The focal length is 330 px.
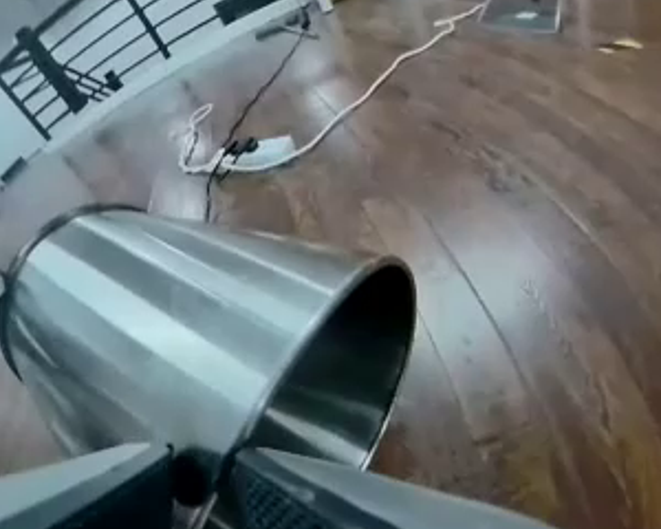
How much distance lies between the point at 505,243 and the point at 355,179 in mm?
256

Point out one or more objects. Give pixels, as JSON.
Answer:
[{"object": "wastebasket", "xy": [159, 333]}]

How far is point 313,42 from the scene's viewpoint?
4.237 feet

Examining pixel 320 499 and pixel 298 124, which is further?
pixel 298 124

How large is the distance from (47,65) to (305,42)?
3215 mm

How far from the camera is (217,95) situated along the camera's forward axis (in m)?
1.218

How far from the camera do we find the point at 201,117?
107.7 cm

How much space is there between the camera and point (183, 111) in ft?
4.090

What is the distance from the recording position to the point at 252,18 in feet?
7.603

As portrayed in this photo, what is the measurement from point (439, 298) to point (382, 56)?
85.1 cm

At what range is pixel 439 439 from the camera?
0.288 meters

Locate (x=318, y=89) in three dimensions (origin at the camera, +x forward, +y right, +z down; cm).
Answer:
(90.4, -1.1, -49.1)

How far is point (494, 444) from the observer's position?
0.276 meters

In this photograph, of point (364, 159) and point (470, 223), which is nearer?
point (470, 223)

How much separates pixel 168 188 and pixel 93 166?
847 mm

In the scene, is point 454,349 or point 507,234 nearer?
point 454,349

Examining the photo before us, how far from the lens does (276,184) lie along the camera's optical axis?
62.5cm

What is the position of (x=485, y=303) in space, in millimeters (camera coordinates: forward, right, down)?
(369, 169, 39)
